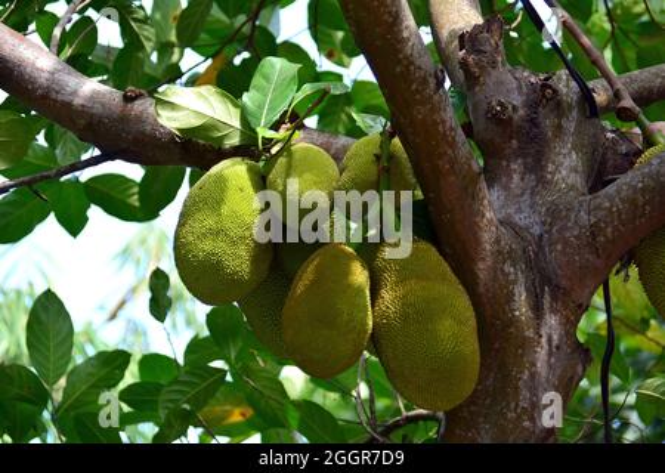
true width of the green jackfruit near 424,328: 0.19 metres
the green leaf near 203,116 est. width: 0.11 metres
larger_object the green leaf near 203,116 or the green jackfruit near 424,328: the green jackfruit
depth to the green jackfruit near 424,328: 3.29 metres
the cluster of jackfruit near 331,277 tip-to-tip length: 0.64 metres
